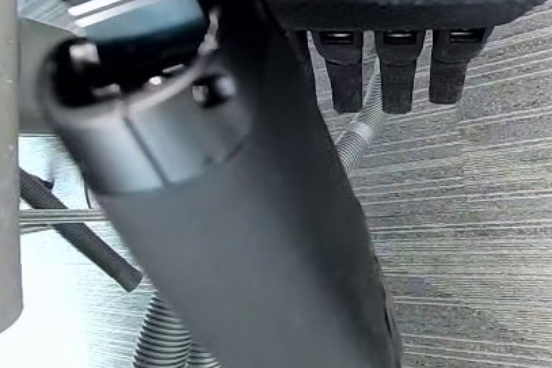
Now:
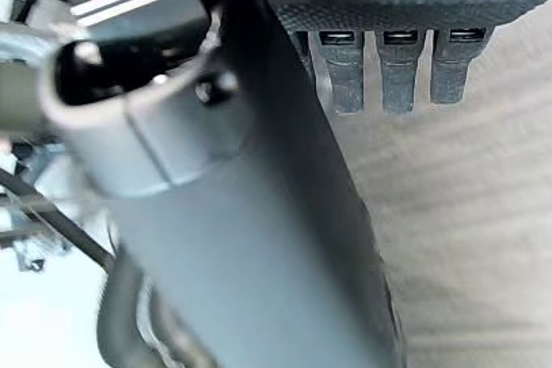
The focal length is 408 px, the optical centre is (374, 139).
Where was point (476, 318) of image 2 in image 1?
[513, 349]
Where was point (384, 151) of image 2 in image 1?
[427, 151]
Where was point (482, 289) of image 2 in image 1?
[524, 320]
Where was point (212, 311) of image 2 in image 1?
moved
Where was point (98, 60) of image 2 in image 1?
on the gripper
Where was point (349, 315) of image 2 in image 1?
on the gripper
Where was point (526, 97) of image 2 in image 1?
out of view
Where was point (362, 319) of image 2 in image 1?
on the gripper
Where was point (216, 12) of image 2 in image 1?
on the gripper
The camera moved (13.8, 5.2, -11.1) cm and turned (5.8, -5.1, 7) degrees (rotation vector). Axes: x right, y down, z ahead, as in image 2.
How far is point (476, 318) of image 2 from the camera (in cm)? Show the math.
Match in image 1: (513, 349)
Lens distortion: small
Corrected for the turn = (513, 349) rotated by (-5.8, 5.1, -7) degrees = (595, 391)
Disparity in x = 595 - 476 = 119 px
Pixels from centre = 595 - 374 = 221 px
Depth = (focal length * move right - pixels from centre * move ahead) / disparity = (408 * 13.8 - 221 * (-11.1)) / 119 = (5630.4 - (-2453.1)) / 119 = 8083.5 / 119 = 67.9 cm
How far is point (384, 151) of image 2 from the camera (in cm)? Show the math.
Match in image 1: (427, 151)
Lens distortion: small
Corrected for the turn = (427, 151) rotated by (-5.8, 5.1, -7) degrees = (469, 184)
Disparity in x = 469 - 384 = 85 px
Pixels from centre = 469 - 374 = 95 px
Depth = (focal length * move right - pixels from centre * move ahead) / disparity = (408 * 13.8 - 95 * (-11.1)) / 85 = (5630.4 - (-1054.5)) / 85 = 6684.9 / 85 = 78.6 cm
